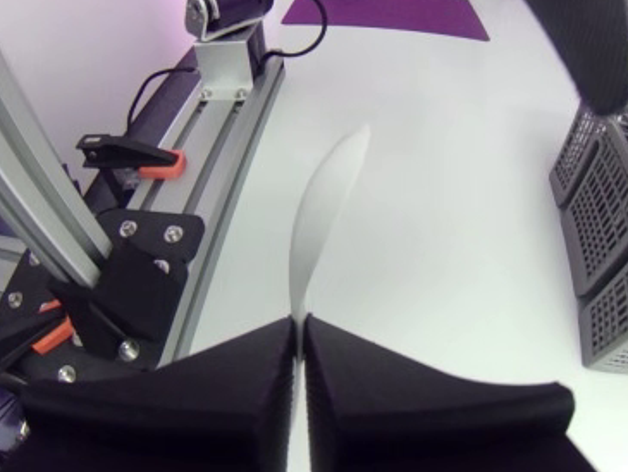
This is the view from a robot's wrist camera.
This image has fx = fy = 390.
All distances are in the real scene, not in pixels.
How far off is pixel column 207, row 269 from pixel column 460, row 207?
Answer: 22.0cm
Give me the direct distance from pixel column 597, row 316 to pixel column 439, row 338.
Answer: 12.5cm
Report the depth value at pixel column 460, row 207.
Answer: 33.0cm
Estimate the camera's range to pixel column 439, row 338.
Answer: 26.0cm
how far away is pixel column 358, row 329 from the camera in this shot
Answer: 26.8cm
